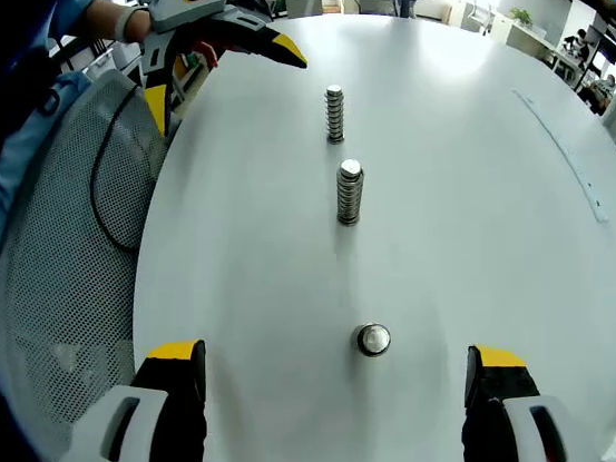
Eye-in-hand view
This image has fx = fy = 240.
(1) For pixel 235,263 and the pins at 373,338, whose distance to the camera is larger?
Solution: pixel 235,263
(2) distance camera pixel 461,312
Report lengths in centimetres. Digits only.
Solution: 13.4
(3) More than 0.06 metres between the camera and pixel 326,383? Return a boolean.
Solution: true
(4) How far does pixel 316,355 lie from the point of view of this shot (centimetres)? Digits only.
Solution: 13.7
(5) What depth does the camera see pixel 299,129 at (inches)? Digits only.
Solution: 9.0
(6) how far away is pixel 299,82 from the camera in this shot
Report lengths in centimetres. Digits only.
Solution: 27.6
